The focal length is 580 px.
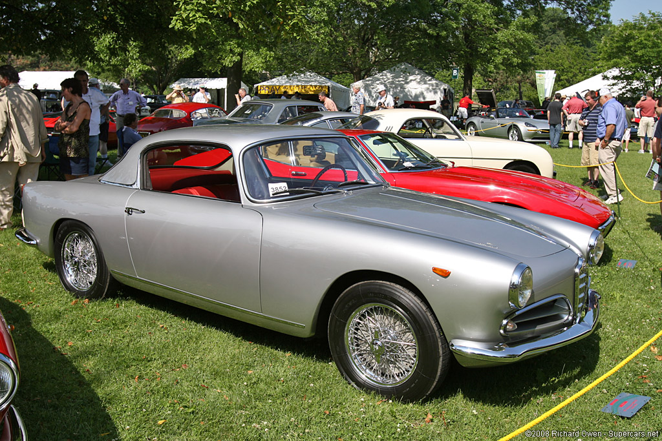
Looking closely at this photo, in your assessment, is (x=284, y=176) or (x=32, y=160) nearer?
(x=284, y=176)

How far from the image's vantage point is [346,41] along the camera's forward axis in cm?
2984

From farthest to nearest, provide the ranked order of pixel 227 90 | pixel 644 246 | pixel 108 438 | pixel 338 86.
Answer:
pixel 338 86 > pixel 227 90 > pixel 644 246 > pixel 108 438

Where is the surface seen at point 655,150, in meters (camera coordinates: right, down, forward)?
(4.30, -0.93, 7.62)

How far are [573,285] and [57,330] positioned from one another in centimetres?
369

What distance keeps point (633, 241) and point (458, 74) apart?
22.1m

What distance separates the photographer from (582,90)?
31.0 meters

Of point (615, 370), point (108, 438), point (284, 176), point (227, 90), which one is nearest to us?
point (108, 438)

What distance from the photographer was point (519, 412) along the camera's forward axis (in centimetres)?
335

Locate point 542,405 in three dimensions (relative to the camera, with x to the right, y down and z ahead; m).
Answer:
(1.25, 1.10, 3.41)

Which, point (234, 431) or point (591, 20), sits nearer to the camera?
point (234, 431)

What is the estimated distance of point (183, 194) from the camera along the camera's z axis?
4.34 meters

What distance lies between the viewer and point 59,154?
8.08m

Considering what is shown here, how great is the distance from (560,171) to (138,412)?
12.2m

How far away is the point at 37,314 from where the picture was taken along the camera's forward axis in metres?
4.66

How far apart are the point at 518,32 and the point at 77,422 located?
2903 centimetres

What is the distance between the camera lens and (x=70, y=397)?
346 centimetres

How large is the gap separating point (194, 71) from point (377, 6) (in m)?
31.2

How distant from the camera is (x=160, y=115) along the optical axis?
18.1 m

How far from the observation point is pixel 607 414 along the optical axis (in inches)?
131

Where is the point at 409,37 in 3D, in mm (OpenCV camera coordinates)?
(4048, -9461, 29656)

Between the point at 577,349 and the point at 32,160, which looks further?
the point at 32,160

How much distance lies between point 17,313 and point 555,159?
48.6 ft
